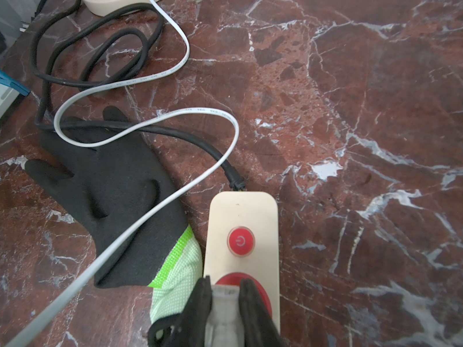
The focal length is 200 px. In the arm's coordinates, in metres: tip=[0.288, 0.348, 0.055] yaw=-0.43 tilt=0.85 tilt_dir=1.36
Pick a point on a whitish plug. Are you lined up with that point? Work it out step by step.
Whitish plug: pixel (223, 313)
Spot straight below the gripper: (224, 286)
Offset right in the image: about 0.004 m
Offset up in the image: about -0.006 m
Image right, in the arm's axes = (cos(yaw), sin(yaw)) = (cos(-0.43), sin(-0.43)) = (0.909, -0.417)
Image up, in the arm's axes = (-sin(yaw), cos(yaw)) = (0.417, 0.909)
Move = offset right * image right + offset up * image up = 0.004 * (0.909, -0.417) + (-0.006) * (0.417, 0.909) = (0.001, -0.007) m
Goal = tip + move = (0.288, 0.348) + (0.001, -0.007) = (0.289, 0.341) m
Length of the move = sqrt(0.001^2 + (-0.007)^2) = 0.007 m
Lined up (within 0.02 m)? 0.007 < 0.02, so yes
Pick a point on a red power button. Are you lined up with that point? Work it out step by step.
Red power button: pixel (240, 241)
Spot straight below the gripper: (224, 286)
Offset right in the image: about 0.005 m
Offset up in the image: about 0.021 m
Image right, in the arm's axes = (cos(yaw), sin(yaw)) = (cos(-0.43), sin(-0.43)) = (0.909, -0.417)
Image up, in the arm's axes = (-sin(yaw), cos(yaw)) = (0.417, 0.909)
Move = offset right * image right + offset up * image up = 0.005 * (0.909, -0.417) + 0.021 * (0.417, 0.909) = (0.013, 0.017) m
Goal = tip + move = (0.288, 0.348) + (0.013, 0.017) = (0.301, 0.365) m
Length of the move = sqrt(0.013^2 + 0.017^2) = 0.021 m
Lined up (within 0.02 m)? 0.021 >= 0.02, so no
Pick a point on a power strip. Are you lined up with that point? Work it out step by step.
Power strip: pixel (242, 210)
Spot straight below the gripper: (224, 286)
Offset right in the image: about 0.006 m
Offset up in the image: about 0.039 m
Image right, in the arm's axes = (cos(yaw), sin(yaw)) = (cos(-0.43), sin(-0.43)) = (0.909, -0.417)
Image up, in the arm's axes = (-sin(yaw), cos(yaw)) = (0.417, 0.909)
Move = offset right * image right + offset up * image up = 0.006 * (0.909, -0.417) + 0.039 * (0.417, 0.909) = (0.022, 0.033) m
Goal = tip + move = (0.288, 0.348) + (0.022, 0.033) = (0.310, 0.381) m
Length of the move = sqrt(0.022^2 + 0.033^2) = 0.040 m
Lined up (within 0.02 m)? 0.040 >= 0.02, so no
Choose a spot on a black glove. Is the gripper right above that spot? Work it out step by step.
Black glove: pixel (108, 180)
Spot straight below the gripper: (224, 286)
Offset right in the image: about -0.122 m
Offset up in the image: about 0.074 m
Image right, in the arm's axes = (cos(yaw), sin(yaw)) = (cos(-0.43), sin(-0.43)) = (0.909, -0.417)
Image up, in the arm's axes = (-sin(yaw), cos(yaw)) = (0.417, 0.909)
Move = offset right * image right + offset up * image up = -0.122 * (0.909, -0.417) + 0.074 * (0.417, 0.909) = (-0.080, 0.118) m
Goal = tip + move = (0.288, 0.348) + (-0.080, 0.118) = (0.208, 0.466) m
Length of the move = sqrt((-0.080)^2 + 0.118^2) = 0.143 m
Lined up (within 0.02 m)? 0.143 >= 0.02, so no
